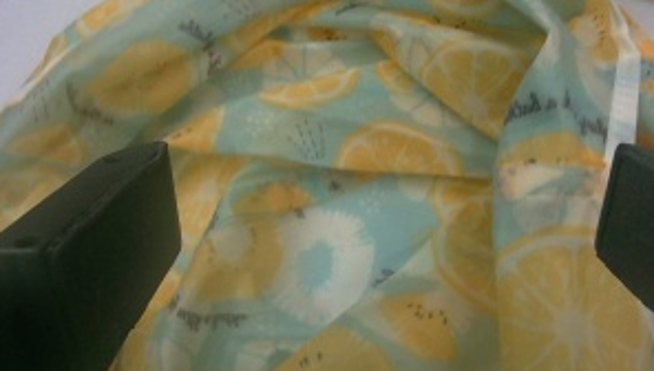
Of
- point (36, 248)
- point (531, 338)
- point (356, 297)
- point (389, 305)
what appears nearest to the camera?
point (36, 248)

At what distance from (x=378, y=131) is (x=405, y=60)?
3.1cm

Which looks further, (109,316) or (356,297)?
(356,297)

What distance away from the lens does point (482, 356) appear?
15.1 cm

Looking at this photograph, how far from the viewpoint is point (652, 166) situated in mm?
76

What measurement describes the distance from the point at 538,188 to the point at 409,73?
81 millimetres

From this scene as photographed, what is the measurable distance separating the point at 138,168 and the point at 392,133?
112 mm

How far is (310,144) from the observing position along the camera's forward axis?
190mm

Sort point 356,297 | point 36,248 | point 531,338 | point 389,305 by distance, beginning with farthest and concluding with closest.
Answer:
point 356,297, point 389,305, point 531,338, point 36,248

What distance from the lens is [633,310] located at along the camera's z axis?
0.382ft

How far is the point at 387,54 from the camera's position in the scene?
0.201 meters

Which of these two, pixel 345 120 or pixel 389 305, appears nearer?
pixel 389 305

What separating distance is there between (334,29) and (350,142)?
0.057 metres

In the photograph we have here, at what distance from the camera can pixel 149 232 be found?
8.7 cm

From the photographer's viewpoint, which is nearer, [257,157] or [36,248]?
[36,248]

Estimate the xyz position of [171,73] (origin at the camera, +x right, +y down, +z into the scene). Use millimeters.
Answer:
(-67, -48, 212)

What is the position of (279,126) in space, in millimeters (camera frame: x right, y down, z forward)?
(-18, -23, 191)

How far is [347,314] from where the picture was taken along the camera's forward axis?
159 mm

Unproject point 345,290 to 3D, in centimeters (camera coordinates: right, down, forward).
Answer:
(0.7, 4.0, 18.4)

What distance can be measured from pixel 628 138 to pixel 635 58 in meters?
0.040

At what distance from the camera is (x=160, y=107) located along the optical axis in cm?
21.6

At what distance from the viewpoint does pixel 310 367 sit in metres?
0.147

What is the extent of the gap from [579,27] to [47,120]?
203mm
